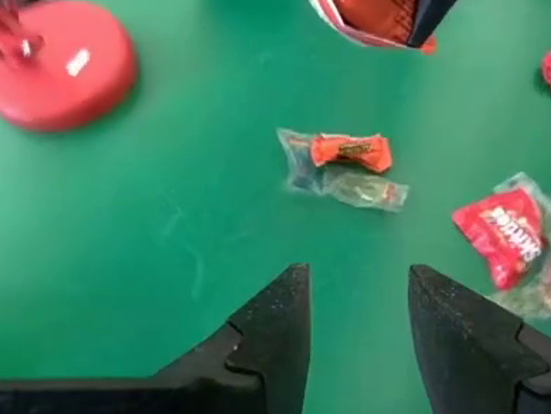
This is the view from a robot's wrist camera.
From the viewpoint of someone facing the lens, which side is the orange-red candy packet near x=336, y=148 on when compared to the red candy near x=500, y=221, right or left?
Answer: right
If fog creeps into the image from the top edge, which of the red candy near x=500, y=221 or the orange-red candy packet near x=336, y=148 is swallowed first?
Answer: the orange-red candy packet
Suppose the picture is reflected across a vertical line. Would the red candy near x=500, y=221 then sit to the right or left of the orange-red candy packet near x=336, y=148?
Answer: left
